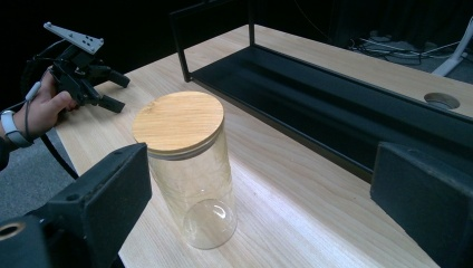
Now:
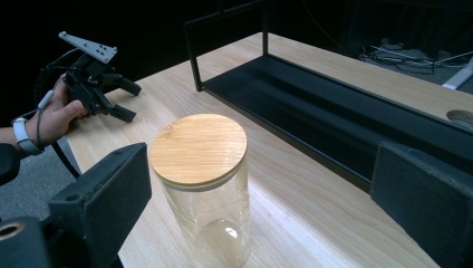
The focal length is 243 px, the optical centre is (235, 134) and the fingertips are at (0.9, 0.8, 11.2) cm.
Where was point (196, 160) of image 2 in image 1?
[176, 130]
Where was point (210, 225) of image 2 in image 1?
[192, 194]
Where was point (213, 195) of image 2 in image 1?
[192, 163]
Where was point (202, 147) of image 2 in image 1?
[181, 120]
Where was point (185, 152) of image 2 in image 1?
[165, 124]
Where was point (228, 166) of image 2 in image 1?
[205, 135]
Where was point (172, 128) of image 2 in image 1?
[154, 105]
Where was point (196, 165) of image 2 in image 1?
[176, 135]
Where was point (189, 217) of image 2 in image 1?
[170, 186]
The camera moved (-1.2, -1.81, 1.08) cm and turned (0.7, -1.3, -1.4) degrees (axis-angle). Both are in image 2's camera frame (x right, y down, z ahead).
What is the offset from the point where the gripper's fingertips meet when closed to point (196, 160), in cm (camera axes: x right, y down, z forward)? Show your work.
Same point in image 1: (176, 130)
Lens distortion: small
Without the rotation = (176, 130) rotated by (-0.7, 1.3, 1.4) degrees = (182, 132)
Disparity in y = 132 − 160 = -28 px
Pixels from centre = 132 − 134 = -2 px
Depth = (focal length × move down − pixels from centre × move ahead) / disparity = (243 × (-1.81) − (-2) × 1.08) / (-28) = (-439.83 − (-2.16)) / (-28) = -437.67 / (-28) = 15.6 cm
Right of the camera = (x − centre x) × depth / focal length = (196 − 235) × 15.6 / 243 = -2.5 cm
Down from the camera = (y − centre y) × depth / focal length = (160 − 134) × 15.6 / 243 = 1.7 cm
From the fingertips = (right, down, depth) − fingertips = (-2.5, 1.7, 15.6) − (0.9, 0.8, 11.2) = (-3.4, 0.9, 4.4) cm
If I closed now, would that point be between the fingertips? no
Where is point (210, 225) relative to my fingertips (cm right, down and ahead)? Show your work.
Same point in image 1: (192, 194)
Lens distortion: small
Without the rotation = (192, 194) rotated by (-0.7, 1.3, 1.4) degrees = (196, 196)
Disparity in y = 196 − 225 = -29 px
Pixels from centre = 196 − 134 = 62 px
Depth = (focal length × move down − pixels from centre × move ahead) / disparity = (243 × (-1.81) − 62 × 1.08) / (-29) = (-439.83 − 66.96) / (-29) = -506.79 / (-29) = 17.5 cm
Right of the camera = (x − centre x) × depth / focal length = (210 − 235) × 17.5 / 243 = -1.8 cm
Down from the camera = (y − centre y) × depth / focal length = (225 − 134) × 17.5 / 243 = 6.6 cm
From the fingertips = (right, down, depth) − fingertips = (-1.8, 6.6, 17.5) − (0.9, 0.8, 11.2) = (-2.7, 5.8, 6.3) cm
If I closed now, would that point be between the fingertips? no
